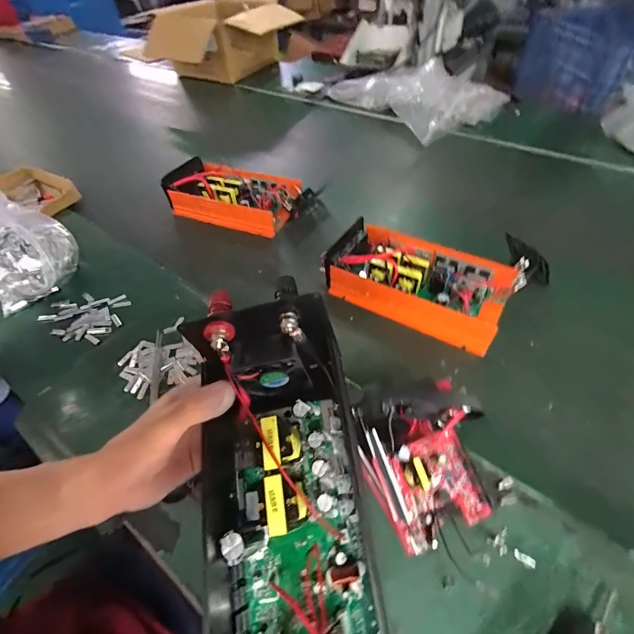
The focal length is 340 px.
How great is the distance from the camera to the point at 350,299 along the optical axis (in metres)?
0.570

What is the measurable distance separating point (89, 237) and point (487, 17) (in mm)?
1610

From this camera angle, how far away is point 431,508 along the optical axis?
1.056 feet

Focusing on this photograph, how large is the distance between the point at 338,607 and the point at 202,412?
0.491 ft

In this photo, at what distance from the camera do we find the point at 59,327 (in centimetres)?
55.3

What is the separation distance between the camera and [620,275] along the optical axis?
501 millimetres

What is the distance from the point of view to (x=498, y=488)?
0.371 meters

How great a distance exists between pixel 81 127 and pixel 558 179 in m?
1.784

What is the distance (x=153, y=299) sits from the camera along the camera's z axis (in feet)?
1.902

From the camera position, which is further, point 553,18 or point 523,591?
point 553,18

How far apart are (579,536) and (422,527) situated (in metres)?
0.169

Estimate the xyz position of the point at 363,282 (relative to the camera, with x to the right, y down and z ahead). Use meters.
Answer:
(0.075, -0.055, 0.547)

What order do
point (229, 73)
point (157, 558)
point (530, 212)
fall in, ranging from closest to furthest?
point (157, 558) → point (530, 212) → point (229, 73)

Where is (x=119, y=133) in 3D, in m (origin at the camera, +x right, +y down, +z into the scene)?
(-0.824, -0.763, 1.435)

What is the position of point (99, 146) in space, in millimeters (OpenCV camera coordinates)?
(-937, -733, 1484)

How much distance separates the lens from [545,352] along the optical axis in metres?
0.526

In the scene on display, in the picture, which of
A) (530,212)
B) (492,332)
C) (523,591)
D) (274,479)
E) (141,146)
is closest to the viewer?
(274,479)

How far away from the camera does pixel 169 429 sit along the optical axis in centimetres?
21.7

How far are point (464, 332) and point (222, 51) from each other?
4.101 ft

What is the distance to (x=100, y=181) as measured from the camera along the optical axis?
5.215 feet

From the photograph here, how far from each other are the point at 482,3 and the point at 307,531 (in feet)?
5.924

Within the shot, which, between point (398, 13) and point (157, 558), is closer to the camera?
point (157, 558)

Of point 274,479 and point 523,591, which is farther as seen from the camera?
point 523,591
